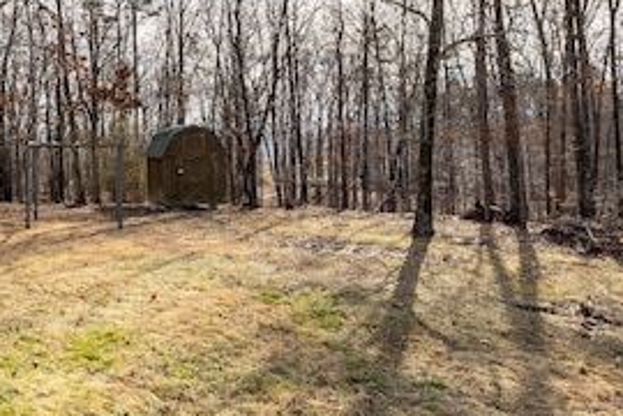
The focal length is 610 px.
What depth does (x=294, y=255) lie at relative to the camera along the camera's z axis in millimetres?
10630

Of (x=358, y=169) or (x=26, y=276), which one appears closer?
(x=26, y=276)

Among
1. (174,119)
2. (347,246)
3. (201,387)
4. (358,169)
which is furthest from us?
(358,169)

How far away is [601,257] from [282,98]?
18406 mm

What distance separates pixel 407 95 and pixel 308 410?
25626mm

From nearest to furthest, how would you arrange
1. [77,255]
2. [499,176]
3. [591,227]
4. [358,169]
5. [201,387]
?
[201,387], [77,255], [591,227], [358,169], [499,176]

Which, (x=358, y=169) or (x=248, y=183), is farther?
(x=358, y=169)

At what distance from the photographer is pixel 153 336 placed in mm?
5860

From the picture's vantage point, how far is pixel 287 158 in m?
28.5

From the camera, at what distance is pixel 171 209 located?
58.5 feet

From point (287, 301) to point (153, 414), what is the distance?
11.1 ft

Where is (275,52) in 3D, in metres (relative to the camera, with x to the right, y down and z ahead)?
(-1.62, -6.32, 24.59)

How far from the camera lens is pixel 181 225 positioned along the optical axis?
14.1m

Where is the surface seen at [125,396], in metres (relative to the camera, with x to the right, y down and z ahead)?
(-1.44, 1.44, 4.55)

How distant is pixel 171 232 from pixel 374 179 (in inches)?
990

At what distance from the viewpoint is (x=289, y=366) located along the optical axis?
5.68 m

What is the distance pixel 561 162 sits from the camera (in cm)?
2459

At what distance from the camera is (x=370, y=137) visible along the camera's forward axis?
3155 centimetres

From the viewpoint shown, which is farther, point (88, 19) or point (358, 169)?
point (358, 169)

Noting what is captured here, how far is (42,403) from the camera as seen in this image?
165 inches

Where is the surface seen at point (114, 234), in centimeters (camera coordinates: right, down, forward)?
(-406, 55, 1189)

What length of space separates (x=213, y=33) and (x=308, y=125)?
22.1ft

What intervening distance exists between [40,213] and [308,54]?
1588 cm
